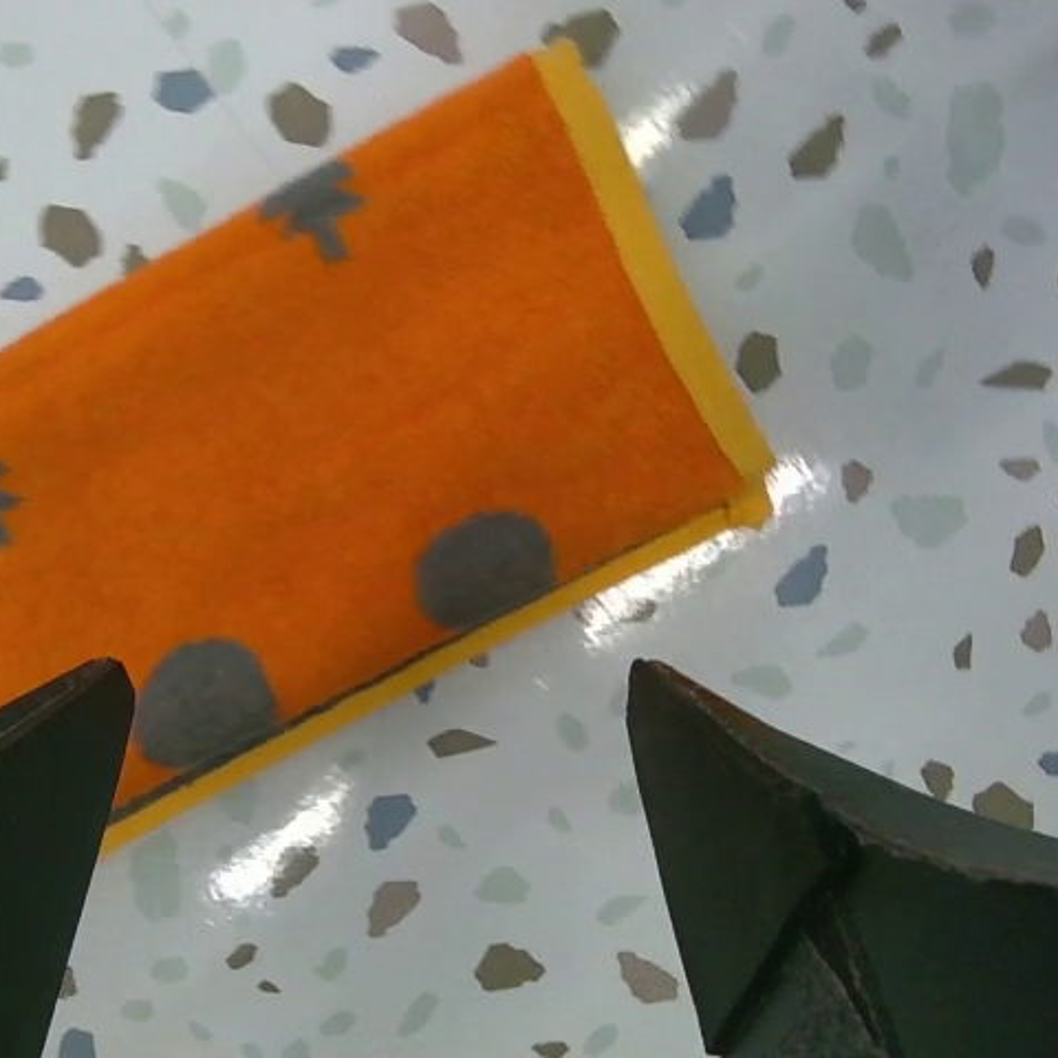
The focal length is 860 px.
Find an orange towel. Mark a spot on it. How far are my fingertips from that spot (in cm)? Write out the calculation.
Where the fingertips would meet: pixel (374, 678), depth: about 14.8 cm
Orange towel: pixel (419, 402), depth: about 21.9 cm
Forward = object depth - fingertip depth = 21.9 - 14.8 = 7.1 cm
Right of the fingertips: about 0.8 cm
Down from the fingertips: about -5.8 cm
Straight-line distance = sqrt(forward^2 + right^2 + down^2) = sqrt(7.1^2 + 0.8^2 + (-5.8)^2) = 9.2 cm
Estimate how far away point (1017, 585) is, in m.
0.235
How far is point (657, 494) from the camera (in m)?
0.217
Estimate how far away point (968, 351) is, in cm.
22.9
